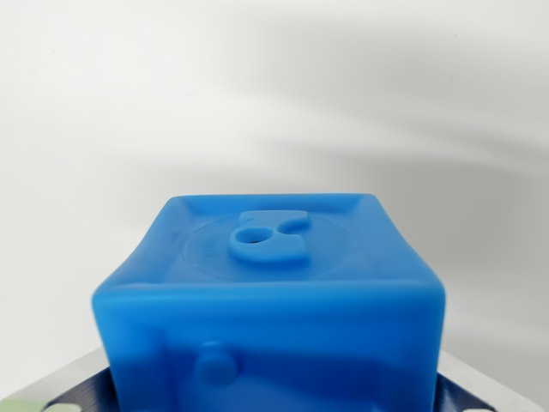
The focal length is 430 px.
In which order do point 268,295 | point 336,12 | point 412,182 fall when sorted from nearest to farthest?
point 268,295, point 336,12, point 412,182

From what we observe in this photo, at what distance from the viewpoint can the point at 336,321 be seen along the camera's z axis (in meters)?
0.071

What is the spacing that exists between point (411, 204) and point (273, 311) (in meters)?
0.187

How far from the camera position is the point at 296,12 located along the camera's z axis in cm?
21.3

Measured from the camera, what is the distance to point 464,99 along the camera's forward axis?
0.225 meters

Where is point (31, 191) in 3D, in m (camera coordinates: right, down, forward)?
(-0.136, -0.008, 0.238)

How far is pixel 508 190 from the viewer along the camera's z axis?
0.239m

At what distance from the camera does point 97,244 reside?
0.247 metres

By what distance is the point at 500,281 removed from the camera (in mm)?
255

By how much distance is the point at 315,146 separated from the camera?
232 millimetres

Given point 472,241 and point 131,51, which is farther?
point 472,241

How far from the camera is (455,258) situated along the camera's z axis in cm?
25.1

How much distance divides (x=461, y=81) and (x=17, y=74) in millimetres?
224

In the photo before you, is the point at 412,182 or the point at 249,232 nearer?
the point at 249,232

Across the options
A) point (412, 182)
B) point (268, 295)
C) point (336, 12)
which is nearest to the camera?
point (268, 295)

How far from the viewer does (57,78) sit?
22.1cm

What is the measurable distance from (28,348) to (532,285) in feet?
0.995

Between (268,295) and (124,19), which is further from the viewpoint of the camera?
(124,19)

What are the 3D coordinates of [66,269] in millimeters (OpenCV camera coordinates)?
(-123, 35, 251)

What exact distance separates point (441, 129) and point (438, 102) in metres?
0.014

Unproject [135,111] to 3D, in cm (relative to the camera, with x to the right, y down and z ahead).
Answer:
(-7.6, -5.0, 22.6)

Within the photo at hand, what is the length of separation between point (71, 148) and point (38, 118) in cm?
2.2

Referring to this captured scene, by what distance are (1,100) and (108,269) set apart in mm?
104
